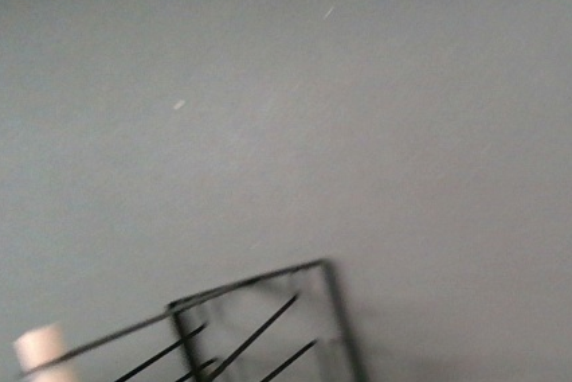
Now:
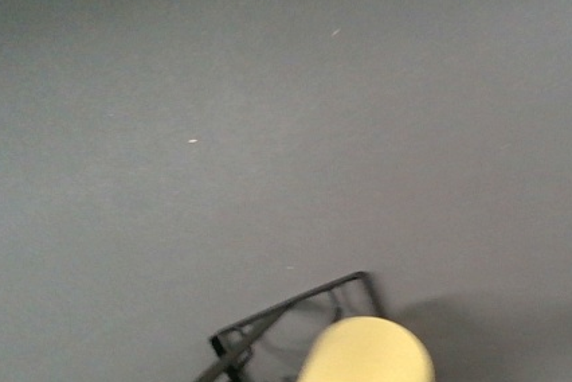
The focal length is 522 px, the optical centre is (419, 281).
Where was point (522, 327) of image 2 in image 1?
[483, 342]
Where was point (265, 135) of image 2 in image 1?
[248, 107]
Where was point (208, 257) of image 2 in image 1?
[179, 223]
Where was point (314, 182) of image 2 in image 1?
[290, 161]
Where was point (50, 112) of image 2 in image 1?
[51, 60]
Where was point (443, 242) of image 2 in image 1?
[411, 241]
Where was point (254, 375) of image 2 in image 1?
[204, 348]
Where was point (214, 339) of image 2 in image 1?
[172, 304]
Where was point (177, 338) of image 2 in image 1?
[140, 300]
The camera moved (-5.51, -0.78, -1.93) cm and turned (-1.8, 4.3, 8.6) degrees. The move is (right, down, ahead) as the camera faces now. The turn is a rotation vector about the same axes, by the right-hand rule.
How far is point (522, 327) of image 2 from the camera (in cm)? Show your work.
In image 1: (483, 342)
Lens distortion: small
Corrected for the turn = (483, 342) rotated by (1.8, -4.3, -8.6) degrees = (451, 318)
Disparity in x = 451 - 522 = -71 px
Pixels from centre = 451 - 419 = 32 px
Depth = (focal length × move right - pixels from centre × move ahead) / disparity = (522 × (-5.51) - 32 × (-1.93)) / (-71) = (-2876.22 - (-61.76)) / (-71) = -2814.46 / (-71) = 39.6 cm
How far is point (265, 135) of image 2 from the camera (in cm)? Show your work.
In image 1: (248, 107)
Lens distortion: small
Corrected for the turn = (248, 107) rotated by (1.8, -4.3, -8.6) degrees = (175, 115)
Disparity in x = 175 - 265 = -90 px
Pixels from centre = 175 - 419 = -244 px
Depth = (focal length × move right - pixels from centre × move ahead) / disparity = (522 × (-5.51) - (-244) × (-1.93)) / (-90) = (-2876.22 - 470.92) / (-90) = -3347.14 / (-90) = 37.2 cm
